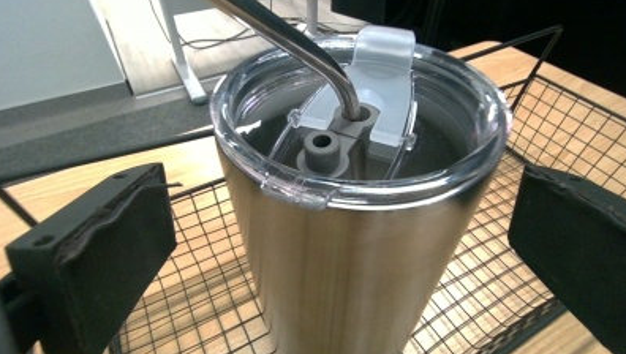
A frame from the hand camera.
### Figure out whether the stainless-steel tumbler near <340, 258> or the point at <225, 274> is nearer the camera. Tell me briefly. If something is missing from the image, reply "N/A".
That's the stainless-steel tumbler near <340, 258>.

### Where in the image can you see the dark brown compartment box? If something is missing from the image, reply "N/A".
N/A

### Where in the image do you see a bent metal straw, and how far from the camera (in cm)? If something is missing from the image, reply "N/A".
<293, 38>, 8.5 centimeters

